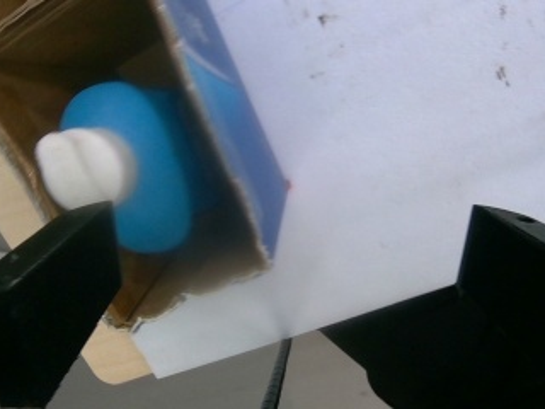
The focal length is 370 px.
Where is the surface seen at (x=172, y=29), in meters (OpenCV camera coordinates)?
(-0.040, -0.070, 0.147)

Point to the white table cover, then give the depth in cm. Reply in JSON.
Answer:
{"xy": [402, 128], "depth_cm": 31.1}

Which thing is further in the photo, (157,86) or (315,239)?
(315,239)

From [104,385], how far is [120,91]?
138.8 centimetres

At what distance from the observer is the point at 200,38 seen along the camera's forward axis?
0.196 m

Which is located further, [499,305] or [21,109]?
[21,109]

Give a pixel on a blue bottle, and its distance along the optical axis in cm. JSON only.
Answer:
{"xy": [138, 167], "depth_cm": 15.3}

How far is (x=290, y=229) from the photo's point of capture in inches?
13.47

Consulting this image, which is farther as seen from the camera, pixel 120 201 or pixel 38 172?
pixel 38 172

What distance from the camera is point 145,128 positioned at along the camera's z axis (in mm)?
156

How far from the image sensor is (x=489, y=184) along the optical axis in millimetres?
321

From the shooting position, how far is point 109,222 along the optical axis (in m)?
0.090

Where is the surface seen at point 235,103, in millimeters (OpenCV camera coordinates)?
(-24, -65, 236)

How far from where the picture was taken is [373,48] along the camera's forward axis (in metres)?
0.295

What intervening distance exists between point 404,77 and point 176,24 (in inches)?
8.29

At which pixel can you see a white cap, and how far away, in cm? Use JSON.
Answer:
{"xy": [86, 169], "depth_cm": 13.3}

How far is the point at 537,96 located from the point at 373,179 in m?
0.138

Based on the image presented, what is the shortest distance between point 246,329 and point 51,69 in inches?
11.22

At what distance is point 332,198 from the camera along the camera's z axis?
332 mm

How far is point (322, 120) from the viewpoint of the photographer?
0.313 metres
